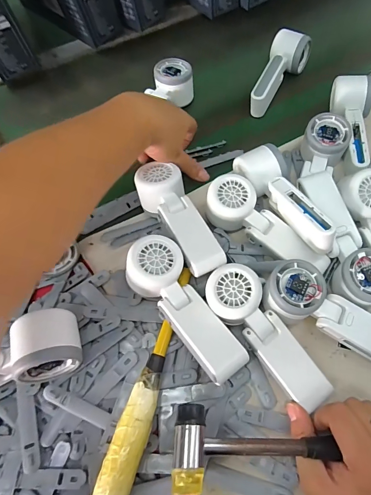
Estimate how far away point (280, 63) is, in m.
0.491
